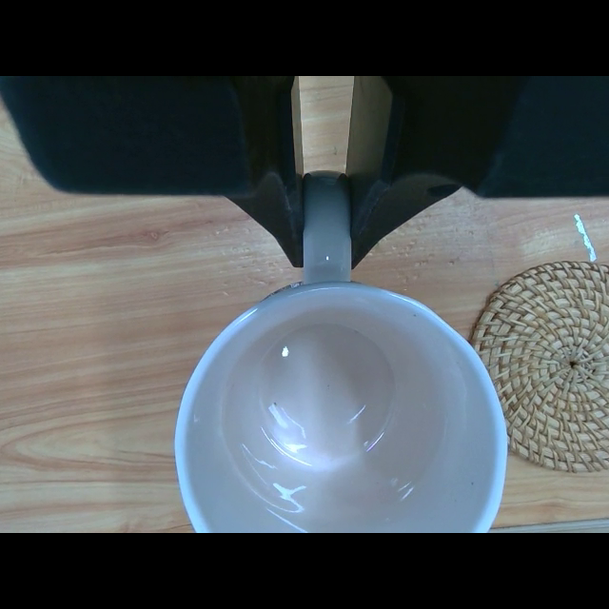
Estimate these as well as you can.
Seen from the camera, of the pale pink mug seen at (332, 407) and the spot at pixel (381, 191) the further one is the pale pink mug seen at (332, 407).
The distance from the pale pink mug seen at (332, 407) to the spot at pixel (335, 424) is 0.7 centimetres.
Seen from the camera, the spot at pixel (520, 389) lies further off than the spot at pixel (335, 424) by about 4.6 centimetres.
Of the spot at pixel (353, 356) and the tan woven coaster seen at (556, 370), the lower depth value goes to the spot at pixel (353, 356).
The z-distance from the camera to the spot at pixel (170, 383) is 20.5 centimetres.
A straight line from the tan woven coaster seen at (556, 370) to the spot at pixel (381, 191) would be 16.7 centimetres long.
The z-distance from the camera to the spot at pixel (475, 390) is 10.0 centimetres.
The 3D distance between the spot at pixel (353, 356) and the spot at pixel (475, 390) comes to 4.8 centimetres.
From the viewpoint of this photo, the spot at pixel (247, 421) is 13.3 centimetres away.
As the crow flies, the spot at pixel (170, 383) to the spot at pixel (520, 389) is 18.6 centimetres.
